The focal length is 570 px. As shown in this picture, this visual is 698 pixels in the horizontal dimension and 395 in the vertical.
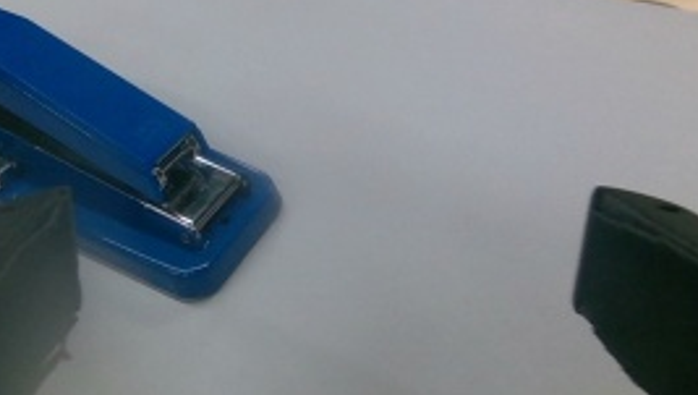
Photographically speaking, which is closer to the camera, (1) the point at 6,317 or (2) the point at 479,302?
(1) the point at 6,317

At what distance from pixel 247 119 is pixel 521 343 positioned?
0.127 metres

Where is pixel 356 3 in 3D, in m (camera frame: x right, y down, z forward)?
(0.003, -0.095, 0.279)

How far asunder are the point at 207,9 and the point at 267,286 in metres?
0.174

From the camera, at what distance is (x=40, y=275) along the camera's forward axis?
7.5 centimetres

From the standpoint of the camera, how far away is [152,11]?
0.921 ft

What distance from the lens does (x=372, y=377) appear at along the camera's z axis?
0.150 m

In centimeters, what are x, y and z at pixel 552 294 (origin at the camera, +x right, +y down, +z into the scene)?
(5.6, 2.7, 16.8)

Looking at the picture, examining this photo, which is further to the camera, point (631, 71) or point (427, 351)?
point (631, 71)

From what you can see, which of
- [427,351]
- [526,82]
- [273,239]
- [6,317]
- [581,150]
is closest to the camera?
[6,317]

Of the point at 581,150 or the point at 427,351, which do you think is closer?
the point at 427,351

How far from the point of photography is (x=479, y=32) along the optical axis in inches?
10.16

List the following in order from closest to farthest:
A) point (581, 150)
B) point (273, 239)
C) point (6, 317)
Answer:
point (6, 317) → point (273, 239) → point (581, 150)

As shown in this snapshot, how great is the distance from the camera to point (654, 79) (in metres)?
0.232

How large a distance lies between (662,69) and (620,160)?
60 millimetres

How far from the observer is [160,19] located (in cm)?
27.5

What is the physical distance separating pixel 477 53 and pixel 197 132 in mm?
134

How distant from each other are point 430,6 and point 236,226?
6.35 inches

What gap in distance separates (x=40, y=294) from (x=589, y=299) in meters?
0.085

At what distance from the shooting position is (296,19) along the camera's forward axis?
271 millimetres

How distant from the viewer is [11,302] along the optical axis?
6.7 centimetres

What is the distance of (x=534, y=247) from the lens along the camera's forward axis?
179 mm

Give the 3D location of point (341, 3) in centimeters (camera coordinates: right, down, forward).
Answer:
(-0.4, -9.6, 27.9)
